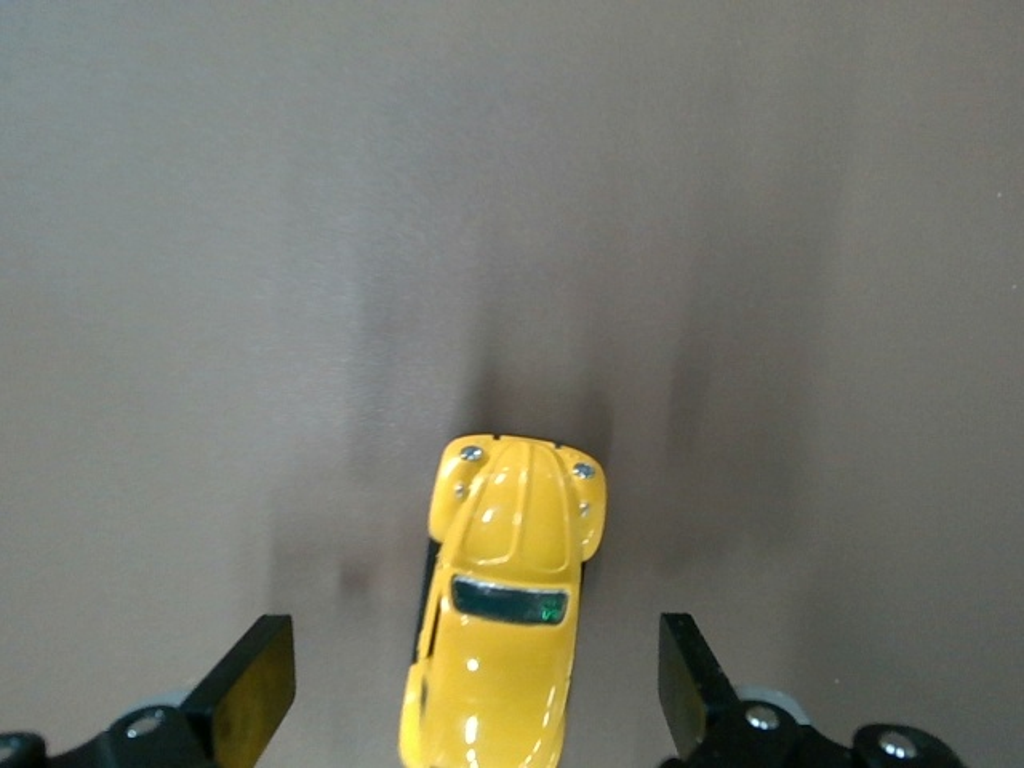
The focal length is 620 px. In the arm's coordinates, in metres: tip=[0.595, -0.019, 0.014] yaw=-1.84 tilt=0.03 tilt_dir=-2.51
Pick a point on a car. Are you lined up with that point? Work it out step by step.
Car: at (500, 607)
Where the gripper would land: (478, 625)
Offset right in the image: about 0.006 m
Offset up in the image: about 0.011 m
Image right, in the arm's axes = (cos(yaw), sin(yaw)) = (cos(-1.84), sin(-1.84)) = (-0.266, -0.964)
Image up, in the arm's axes = (-sin(yaw), cos(yaw)) = (0.964, -0.266)
Move = offset right * image right + offset up * image up = 0.006 * (-0.266, -0.964) + 0.011 * (0.964, -0.266) = (0.009, -0.009) m
Goal = tip + move = (0.595, -0.019) + (0.009, -0.009) = (0.604, -0.028) m
Distance to move = sqrt(0.009^2 + (-0.009)^2) = 0.013 m
Lined up (within 0.02 m)? 0.013 < 0.02, so yes
